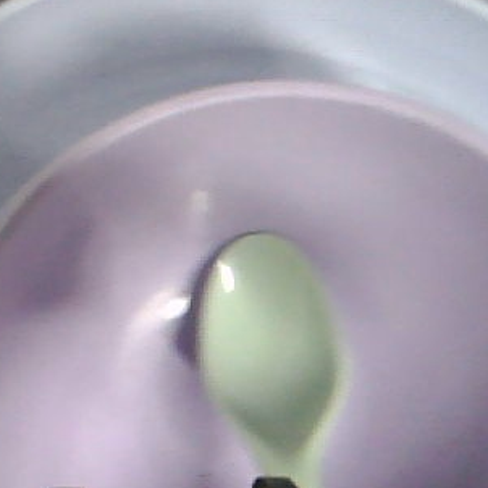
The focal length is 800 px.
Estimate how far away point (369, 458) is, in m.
0.192
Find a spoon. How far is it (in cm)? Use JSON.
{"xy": [272, 346], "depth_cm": 19.0}
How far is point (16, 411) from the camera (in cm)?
18.0
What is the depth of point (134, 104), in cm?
18.7
